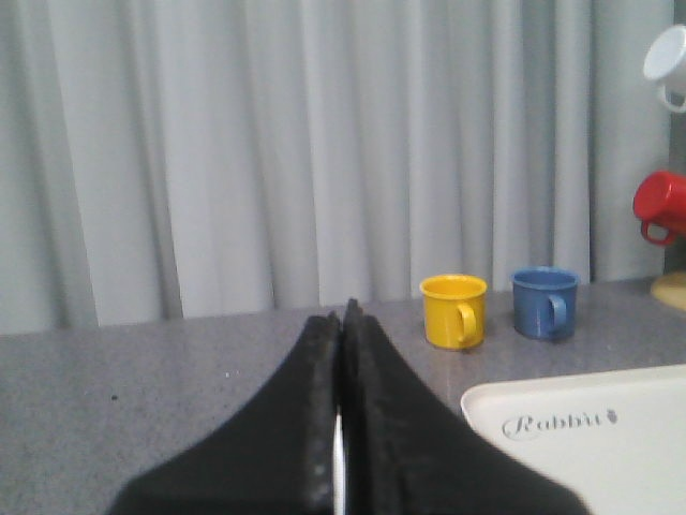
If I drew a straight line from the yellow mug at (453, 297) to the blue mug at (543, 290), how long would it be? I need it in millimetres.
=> 103 millimetres.
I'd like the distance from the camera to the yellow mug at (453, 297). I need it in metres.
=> 0.579 metres.
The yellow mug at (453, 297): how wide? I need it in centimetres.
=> 6.7 centimetres.
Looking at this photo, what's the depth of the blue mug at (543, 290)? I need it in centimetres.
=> 58.9 centimetres.
